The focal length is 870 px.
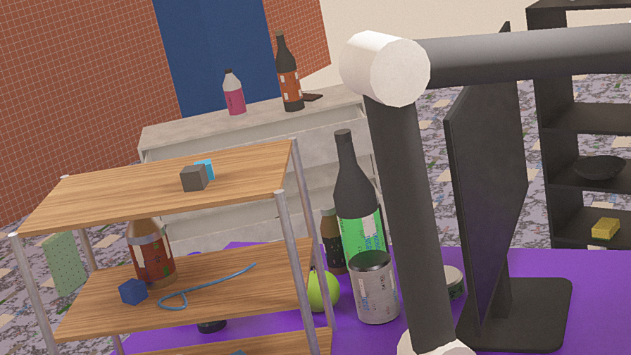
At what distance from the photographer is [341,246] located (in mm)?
1649

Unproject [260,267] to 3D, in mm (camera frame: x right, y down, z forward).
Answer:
(-85, 140, 1349)

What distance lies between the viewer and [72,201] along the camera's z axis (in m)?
1.283

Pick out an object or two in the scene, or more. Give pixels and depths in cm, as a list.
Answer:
- can (375, 287): 143.7 cm
- block (194, 177): 121.1 cm
- bottle (355, 203): 151.3 cm
- monitor (492, 224): 126.4 cm

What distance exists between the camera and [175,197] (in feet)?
3.973

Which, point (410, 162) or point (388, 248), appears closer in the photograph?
point (410, 162)

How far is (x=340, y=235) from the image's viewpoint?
1.642 metres

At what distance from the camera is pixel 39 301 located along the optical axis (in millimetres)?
1233

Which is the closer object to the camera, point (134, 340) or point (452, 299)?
point (452, 299)

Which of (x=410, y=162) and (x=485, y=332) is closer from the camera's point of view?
(x=410, y=162)

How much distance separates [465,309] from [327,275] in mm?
250

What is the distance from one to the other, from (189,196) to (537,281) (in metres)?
0.637

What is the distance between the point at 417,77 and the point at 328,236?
77.0cm

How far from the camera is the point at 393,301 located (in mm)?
1460

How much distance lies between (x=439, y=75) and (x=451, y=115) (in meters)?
0.150

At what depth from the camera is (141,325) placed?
4.092ft

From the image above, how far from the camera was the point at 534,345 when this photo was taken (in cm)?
130.8

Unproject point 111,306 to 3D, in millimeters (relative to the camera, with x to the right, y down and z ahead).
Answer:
(-311, 197, 1321)
